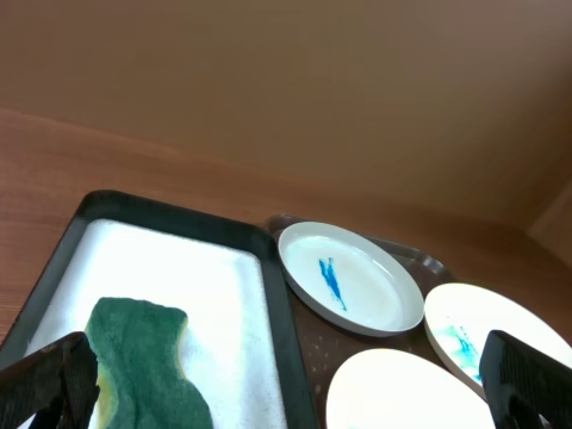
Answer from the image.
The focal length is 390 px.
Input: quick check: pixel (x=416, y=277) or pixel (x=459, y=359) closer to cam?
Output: Pixel (x=459, y=359), by the look of it.
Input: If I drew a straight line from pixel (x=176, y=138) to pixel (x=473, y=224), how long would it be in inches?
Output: Around 26.4 inches.
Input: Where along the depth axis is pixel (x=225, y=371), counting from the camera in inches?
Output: Maybe 11.5 inches.
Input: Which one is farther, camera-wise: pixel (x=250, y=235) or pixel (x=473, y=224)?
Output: Pixel (x=473, y=224) is the farther one.
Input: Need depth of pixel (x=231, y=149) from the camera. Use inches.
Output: The depth is 25.2 inches.
